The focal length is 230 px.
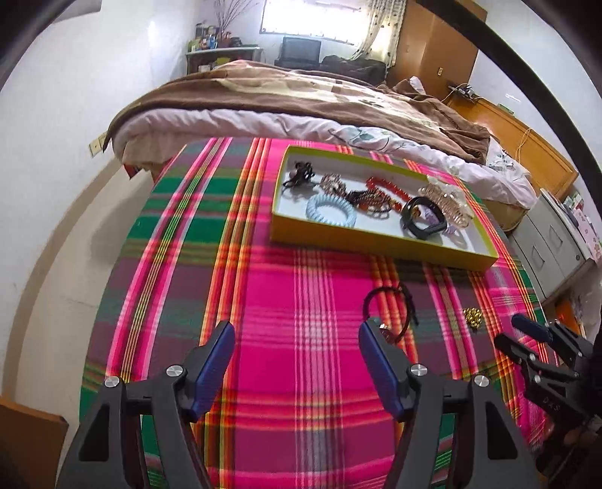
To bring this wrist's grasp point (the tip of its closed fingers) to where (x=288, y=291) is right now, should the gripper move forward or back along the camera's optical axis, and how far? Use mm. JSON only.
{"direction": "forward", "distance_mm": 57}

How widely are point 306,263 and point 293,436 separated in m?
0.142

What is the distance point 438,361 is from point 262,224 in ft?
0.694

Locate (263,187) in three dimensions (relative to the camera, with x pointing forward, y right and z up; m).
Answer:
(0.267, -0.042, 0.092)

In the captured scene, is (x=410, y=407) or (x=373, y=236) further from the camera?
(x=373, y=236)

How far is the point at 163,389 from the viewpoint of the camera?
0.202 ft

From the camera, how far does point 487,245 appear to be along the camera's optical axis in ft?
0.757

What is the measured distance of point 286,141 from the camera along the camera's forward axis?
35.6 cm

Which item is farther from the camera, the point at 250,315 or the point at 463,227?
the point at 463,227

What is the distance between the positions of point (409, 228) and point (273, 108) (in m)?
0.586

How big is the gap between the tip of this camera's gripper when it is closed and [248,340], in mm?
49

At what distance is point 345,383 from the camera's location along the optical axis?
14.7 cm

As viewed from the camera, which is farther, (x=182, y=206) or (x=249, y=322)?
(x=182, y=206)

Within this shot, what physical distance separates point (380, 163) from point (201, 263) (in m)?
0.265

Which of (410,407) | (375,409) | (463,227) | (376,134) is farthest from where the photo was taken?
(376,134)

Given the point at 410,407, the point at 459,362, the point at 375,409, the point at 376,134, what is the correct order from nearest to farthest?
the point at 410,407, the point at 375,409, the point at 459,362, the point at 376,134

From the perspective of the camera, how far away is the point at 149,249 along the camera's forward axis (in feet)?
0.624

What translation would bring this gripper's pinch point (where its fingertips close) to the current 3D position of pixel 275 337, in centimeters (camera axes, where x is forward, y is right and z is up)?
(3.1, -1.7, -2.0)

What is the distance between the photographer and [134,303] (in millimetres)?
156

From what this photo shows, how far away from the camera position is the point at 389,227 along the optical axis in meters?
0.249

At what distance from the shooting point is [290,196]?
10.19 inches

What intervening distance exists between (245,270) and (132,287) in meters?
0.106

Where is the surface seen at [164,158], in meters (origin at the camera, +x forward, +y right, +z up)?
(0.560, -0.403, 0.317)

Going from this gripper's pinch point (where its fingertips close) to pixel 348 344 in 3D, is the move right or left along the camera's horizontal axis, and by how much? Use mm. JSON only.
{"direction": "right", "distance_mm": 38}

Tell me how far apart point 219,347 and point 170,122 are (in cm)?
67.7

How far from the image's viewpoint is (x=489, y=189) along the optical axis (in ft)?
2.193

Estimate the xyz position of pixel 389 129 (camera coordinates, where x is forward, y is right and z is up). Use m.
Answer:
(0.656, 0.314, 0.463)
